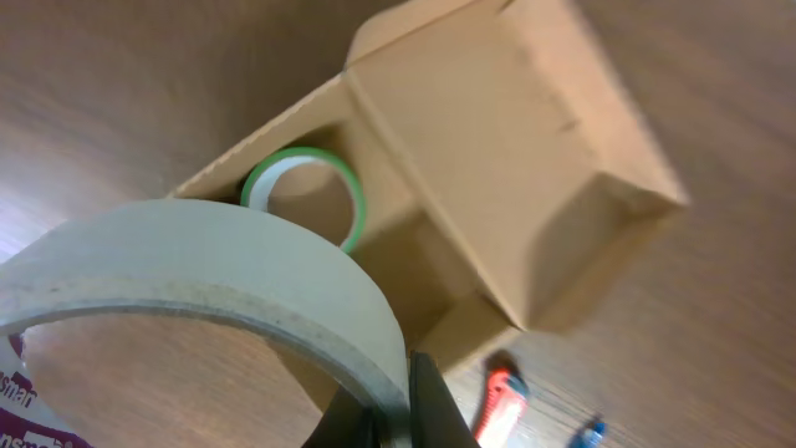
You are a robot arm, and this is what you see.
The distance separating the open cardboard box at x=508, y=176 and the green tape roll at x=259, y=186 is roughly 7 inches.
